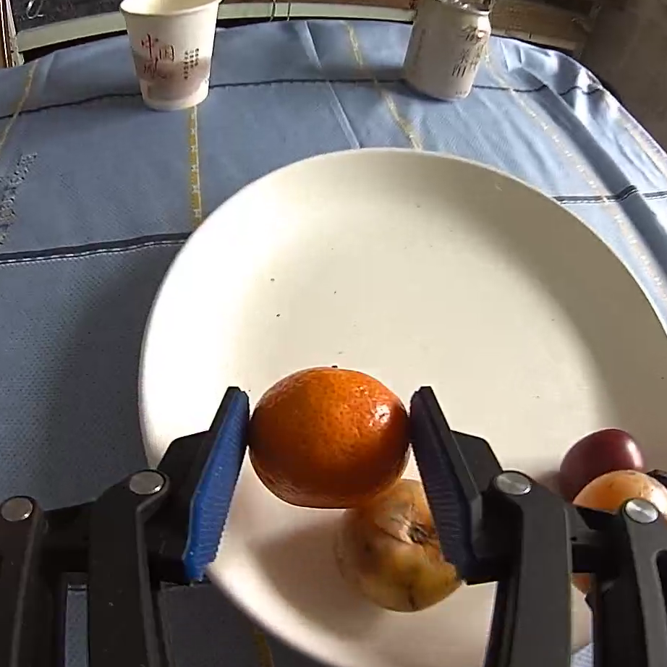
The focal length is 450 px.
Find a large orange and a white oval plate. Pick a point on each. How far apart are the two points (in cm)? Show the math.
Large orange: at (328, 431), depth: about 10.7 cm
White oval plate: at (404, 268), depth: about 22.8 cm
Offset in the image plane: about 6.1 cm
Depth offset = 22.8 - 10.7 = 12.1 cm
Straight-line distance = sqrt(offset in the image plane^2 + depth offset^2) = sqrt(6.1^2 + 12.1^2) = 13.6 cm
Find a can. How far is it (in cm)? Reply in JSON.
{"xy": [452, 26], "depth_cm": 30.0}
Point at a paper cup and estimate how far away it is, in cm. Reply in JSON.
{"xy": [171, 23], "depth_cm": 23.8}
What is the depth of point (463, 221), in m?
0.244
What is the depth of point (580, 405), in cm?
19.7
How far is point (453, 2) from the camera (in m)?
0.300
